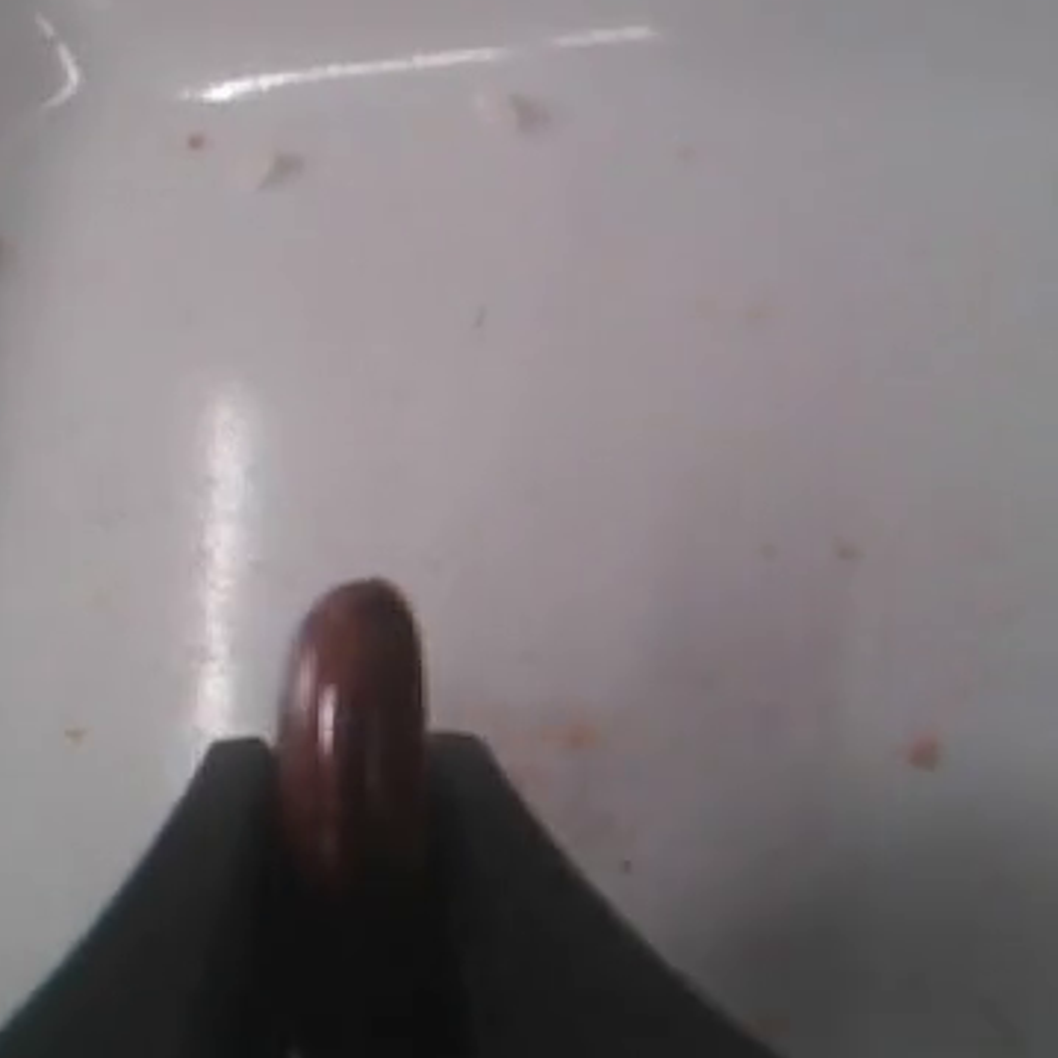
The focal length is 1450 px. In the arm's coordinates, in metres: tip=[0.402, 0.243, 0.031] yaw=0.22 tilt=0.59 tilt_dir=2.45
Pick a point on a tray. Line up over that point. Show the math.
Tray: at (720, 278)
Where the gripper would land: (410, 876)
Gap right in the image ≈ 0.029 m
Gap up in the image ≈ 0.057 m
Image right, in the arm's axes = (cos(yaw), sin(yaw)) = (cos(0.22), sin(0.22)) = (0.976, 0.218)
Image up, in the arm's axes = (-sin(yaw), cos(yaw)) = (-0.218, 0.976)
Move = gap right × image right + gap up × image up = 0.029 × (0.976, 0.218) + 0.057 × (-0.218, 0.976) = (0.016, 0.062) m
New position = tip + move = (0.402, 0.243) + (0.016, 0.062) = (0.418, 0.305) m
Length of the move = √(0.016² + 0.062²) = 0.064 m
Lined up before moving (within 0.02 m)? 0.064 ≥ 0.02, so no
